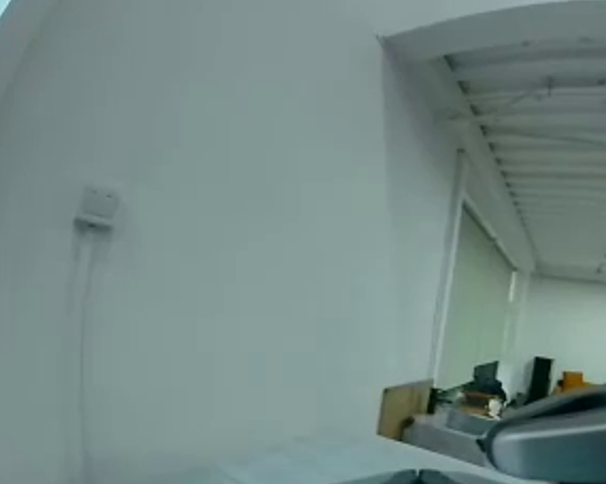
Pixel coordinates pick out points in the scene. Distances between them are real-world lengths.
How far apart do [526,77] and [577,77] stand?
0.989 feet

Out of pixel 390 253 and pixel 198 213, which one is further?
pixel 390 253

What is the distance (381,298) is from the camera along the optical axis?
4.762ft

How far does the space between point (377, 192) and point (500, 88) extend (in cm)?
115.9

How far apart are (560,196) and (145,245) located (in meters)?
3.209

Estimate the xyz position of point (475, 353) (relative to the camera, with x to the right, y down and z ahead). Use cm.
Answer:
(182.6, 118.8, 298.0)

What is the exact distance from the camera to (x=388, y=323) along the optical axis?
1.492 metres

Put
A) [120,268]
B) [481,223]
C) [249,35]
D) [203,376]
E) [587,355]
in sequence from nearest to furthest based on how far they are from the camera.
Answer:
[120,268] < [203,376] < [249,35] < [481,223] < [587,355]

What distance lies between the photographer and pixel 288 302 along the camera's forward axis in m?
1.075

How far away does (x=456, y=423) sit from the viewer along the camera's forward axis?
66.08 inches

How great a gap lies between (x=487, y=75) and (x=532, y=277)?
3.821m

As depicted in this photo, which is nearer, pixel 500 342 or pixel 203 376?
pixel 203 376

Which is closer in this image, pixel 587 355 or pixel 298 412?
pixel 298 412

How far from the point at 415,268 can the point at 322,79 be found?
3.425ft

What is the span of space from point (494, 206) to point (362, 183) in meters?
2.046

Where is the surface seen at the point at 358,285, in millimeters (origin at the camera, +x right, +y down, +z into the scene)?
(223, 178, 1327)

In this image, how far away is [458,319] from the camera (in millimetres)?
2565

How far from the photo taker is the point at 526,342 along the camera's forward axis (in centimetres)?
383.5

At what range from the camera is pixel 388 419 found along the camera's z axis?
1.458 meters

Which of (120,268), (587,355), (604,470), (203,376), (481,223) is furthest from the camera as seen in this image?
(587,355)

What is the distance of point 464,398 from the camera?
8.614ft

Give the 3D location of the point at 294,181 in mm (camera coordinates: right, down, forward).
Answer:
(-30, -196, 1098)

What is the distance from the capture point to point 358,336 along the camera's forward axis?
4.340 feet
